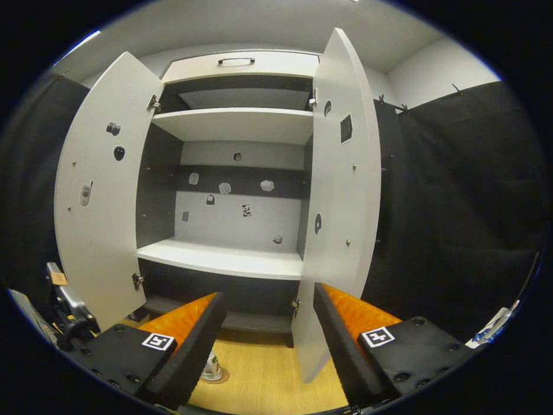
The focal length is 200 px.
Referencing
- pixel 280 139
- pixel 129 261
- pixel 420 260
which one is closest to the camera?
pixel 129 261

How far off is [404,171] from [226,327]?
1.27 metres

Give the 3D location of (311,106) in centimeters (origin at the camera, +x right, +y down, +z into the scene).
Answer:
(10.5, -32.6, 46.1)

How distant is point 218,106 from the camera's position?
680 millimetres

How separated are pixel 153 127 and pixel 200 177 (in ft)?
1.04

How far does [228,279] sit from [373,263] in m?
0.80

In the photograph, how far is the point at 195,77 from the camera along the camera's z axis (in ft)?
1.42

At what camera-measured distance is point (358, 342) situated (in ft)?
0.20

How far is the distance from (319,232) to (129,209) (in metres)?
0.47

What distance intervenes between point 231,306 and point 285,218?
42.1 centimetres

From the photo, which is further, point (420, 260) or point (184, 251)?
point (420, 260)

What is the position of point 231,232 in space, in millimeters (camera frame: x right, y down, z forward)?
(-181, 113, 731)

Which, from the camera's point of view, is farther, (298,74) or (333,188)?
(298,74)

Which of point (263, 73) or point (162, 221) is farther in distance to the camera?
point (162, 221)

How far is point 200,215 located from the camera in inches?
28.53

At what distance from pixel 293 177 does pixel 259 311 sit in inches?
22.35

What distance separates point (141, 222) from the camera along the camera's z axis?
0.46 meters

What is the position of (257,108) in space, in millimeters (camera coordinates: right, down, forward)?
(-47, -312, 454)

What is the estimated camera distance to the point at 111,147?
0.925 ft

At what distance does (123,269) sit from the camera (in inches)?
13.60

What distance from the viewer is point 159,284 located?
536 mm

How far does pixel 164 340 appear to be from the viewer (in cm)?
5.6

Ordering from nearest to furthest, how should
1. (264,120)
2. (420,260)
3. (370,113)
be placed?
(370,113) → (264,120) → (420,260)
